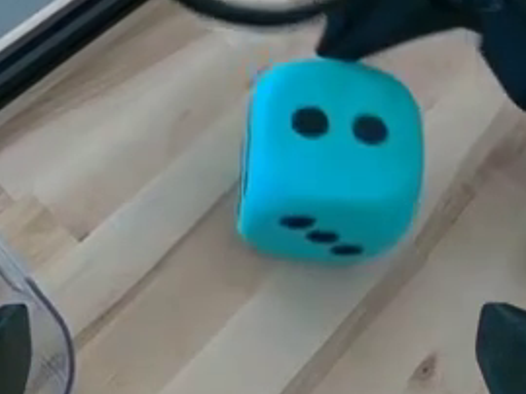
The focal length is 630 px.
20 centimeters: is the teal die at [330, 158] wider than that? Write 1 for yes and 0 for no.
0
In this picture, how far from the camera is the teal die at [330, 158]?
~11.2 inches
